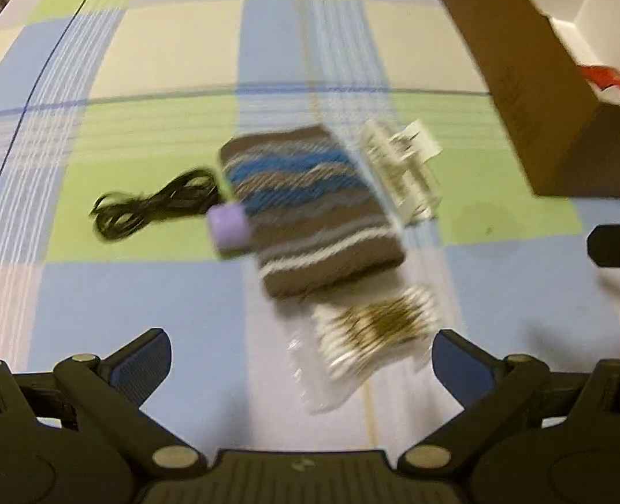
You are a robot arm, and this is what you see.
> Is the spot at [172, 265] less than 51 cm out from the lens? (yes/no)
Yes.
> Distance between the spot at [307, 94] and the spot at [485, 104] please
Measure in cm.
18.3 cm.
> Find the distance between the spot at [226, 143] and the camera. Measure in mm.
309 mm.
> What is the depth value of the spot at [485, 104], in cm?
39.6 cm.
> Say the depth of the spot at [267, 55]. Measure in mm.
398 mm.
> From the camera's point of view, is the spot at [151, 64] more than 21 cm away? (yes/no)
Yes.
